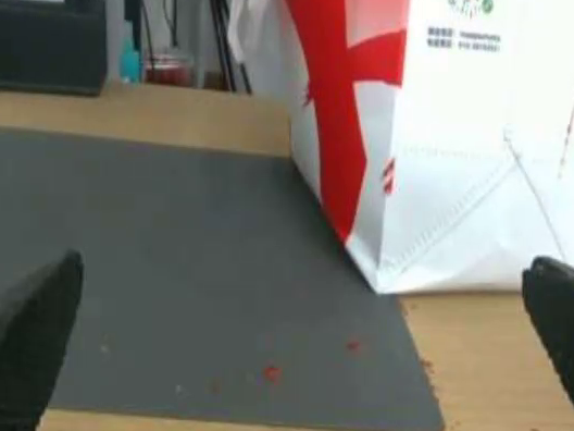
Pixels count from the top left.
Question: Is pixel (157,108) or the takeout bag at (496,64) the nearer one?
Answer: the takeout bag at (496,64)

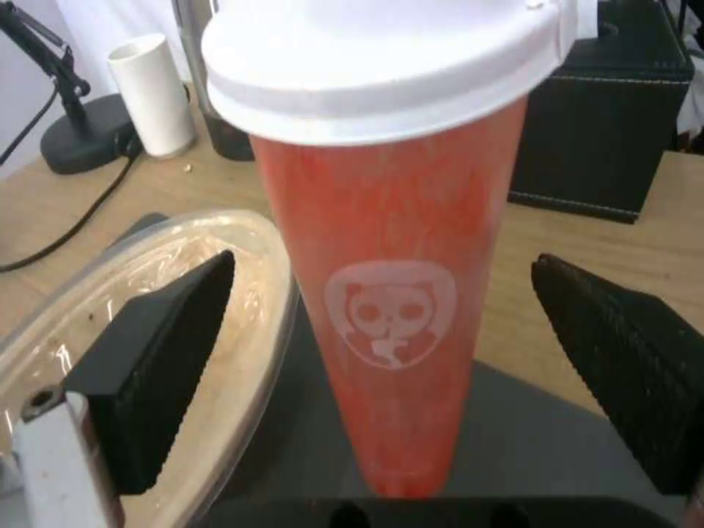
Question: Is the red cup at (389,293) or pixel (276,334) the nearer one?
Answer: the red cup at (389,293)

